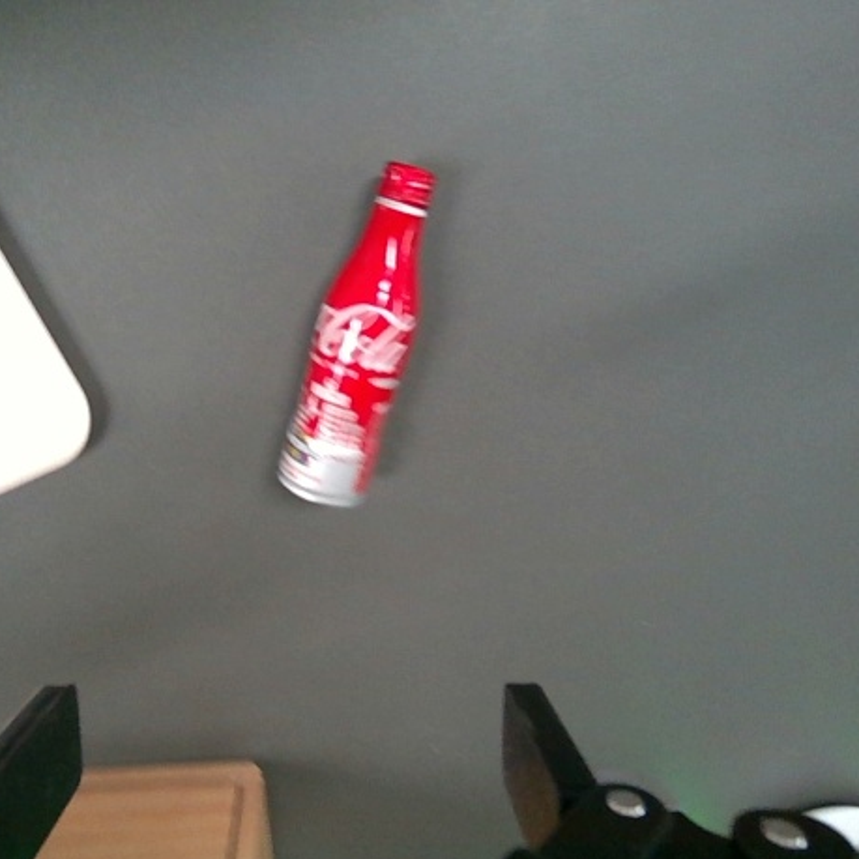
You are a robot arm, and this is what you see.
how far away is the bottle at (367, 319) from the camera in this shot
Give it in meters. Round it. 0.37 meters
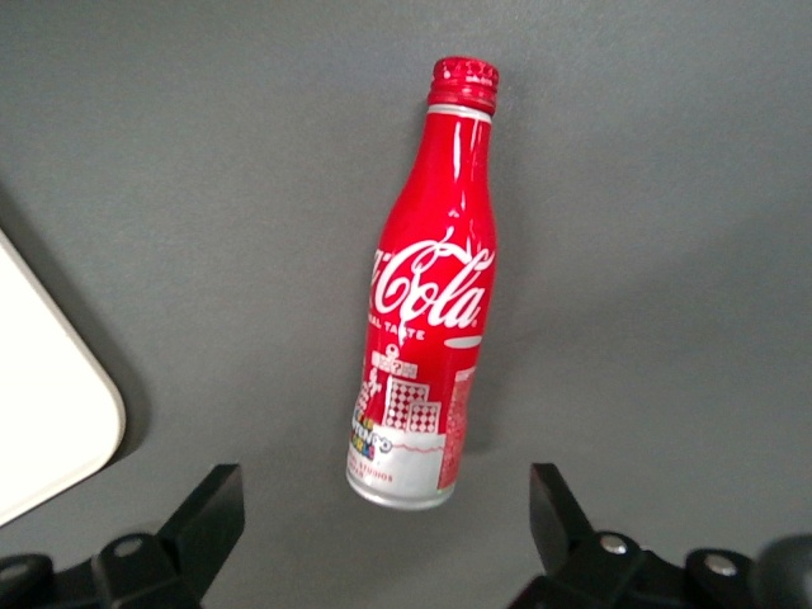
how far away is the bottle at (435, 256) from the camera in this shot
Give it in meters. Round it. 0.19 meters
